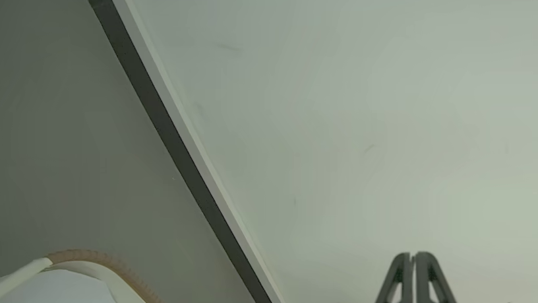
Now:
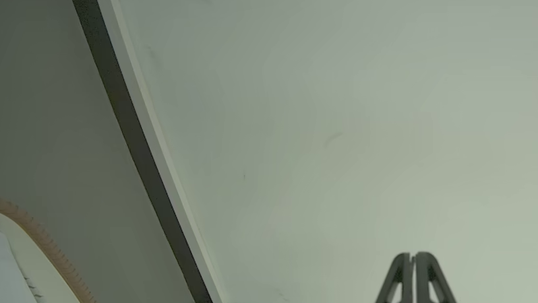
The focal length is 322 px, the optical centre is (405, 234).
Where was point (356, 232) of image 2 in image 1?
[403, 236]
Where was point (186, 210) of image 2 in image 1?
[248, 239]
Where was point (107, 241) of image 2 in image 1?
[186, 277]
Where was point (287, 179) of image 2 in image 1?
[331, 196]
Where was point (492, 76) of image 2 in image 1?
[513, 56]
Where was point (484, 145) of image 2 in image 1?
[517, 127]
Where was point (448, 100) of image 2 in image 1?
[472, 89]
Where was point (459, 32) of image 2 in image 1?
[471, 20]
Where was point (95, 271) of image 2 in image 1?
out of view
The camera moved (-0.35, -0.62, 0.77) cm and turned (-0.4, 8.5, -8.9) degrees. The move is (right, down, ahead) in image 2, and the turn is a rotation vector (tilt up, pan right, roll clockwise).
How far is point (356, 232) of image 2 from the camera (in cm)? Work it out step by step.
Same point in image 1: (403, 236)
Lens distortion: small
Without the rotation = (403, 236) rotated by (0.4, -8.5, 8.9) degrees = (355, 230)
Shift in y = 230 − 232 = -2 px, too small to triangulate
Depth by eye ≈ 65.3 cm
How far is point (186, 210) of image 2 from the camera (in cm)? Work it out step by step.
Same point in image 1: (248, 239)
Lens distortion: small
Without the rotation = (248, 239) rotated by (0.4, -8.5, 8.9) degrees = (185, 207)
Shift in y = 207 − 210 = -3 px, too small to triangulate
Depth by eye ≈ 62.5 cm
